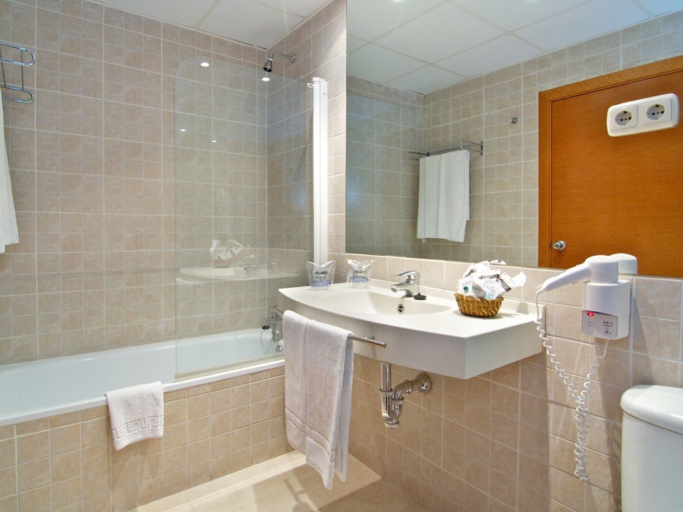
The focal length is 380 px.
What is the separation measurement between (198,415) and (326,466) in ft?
2.42

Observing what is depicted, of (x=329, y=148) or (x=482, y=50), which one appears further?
(x=329, y=148)

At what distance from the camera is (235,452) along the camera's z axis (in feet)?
5.99

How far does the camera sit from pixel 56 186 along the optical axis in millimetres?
2044

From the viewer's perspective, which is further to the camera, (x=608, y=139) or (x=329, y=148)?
(x=329, y=148)

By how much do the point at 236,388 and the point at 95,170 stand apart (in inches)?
58.4

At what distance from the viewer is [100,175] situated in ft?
7.09

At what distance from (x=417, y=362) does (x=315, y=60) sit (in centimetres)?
188

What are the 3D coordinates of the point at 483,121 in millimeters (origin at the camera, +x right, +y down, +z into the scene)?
(514, -487, 1369)

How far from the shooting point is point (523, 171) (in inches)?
49.3

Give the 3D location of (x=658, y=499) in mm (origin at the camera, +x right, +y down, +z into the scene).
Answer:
(692, 532, 827)

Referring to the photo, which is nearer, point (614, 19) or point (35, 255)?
point (614, 19)

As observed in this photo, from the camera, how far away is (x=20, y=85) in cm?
195

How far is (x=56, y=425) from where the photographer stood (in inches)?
56.1

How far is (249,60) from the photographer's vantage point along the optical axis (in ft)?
8.70

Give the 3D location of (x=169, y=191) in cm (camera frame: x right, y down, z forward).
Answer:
(-109, -41, 238)

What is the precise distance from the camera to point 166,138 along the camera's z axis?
236cm

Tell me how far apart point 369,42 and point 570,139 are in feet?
3.71

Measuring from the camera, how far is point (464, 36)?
143cm

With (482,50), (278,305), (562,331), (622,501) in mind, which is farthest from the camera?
(278,305)

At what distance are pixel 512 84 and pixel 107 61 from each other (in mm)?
2188

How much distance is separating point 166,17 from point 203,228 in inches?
55.1

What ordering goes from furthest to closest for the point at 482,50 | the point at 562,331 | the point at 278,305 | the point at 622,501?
the point at 278,305, the point at 482,50, the point at 562,331, the point at 622,501
